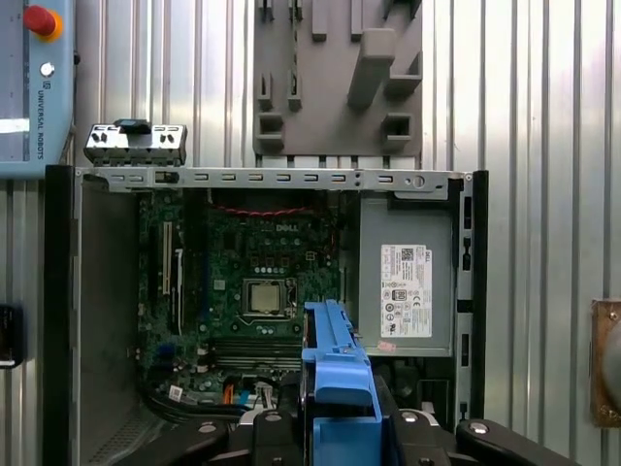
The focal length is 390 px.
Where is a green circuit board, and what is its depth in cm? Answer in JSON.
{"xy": [229, 277], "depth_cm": 46.2}
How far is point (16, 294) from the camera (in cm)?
48.1
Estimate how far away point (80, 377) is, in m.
0.315
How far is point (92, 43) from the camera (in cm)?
48.1
